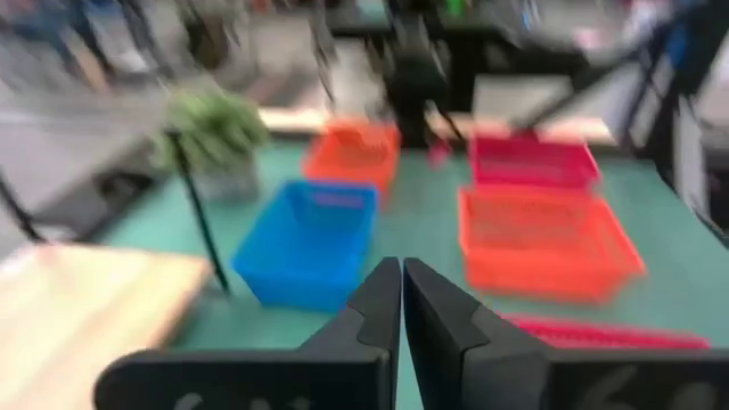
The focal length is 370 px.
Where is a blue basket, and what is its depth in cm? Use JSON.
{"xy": [300, 255], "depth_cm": 41.4}
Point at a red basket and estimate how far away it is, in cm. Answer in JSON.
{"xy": [522, 160], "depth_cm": 53.6}
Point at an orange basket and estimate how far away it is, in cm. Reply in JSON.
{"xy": [545, 243], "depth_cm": 41.8}
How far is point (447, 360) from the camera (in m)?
0.065
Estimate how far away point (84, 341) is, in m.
0.284
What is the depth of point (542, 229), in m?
0.425
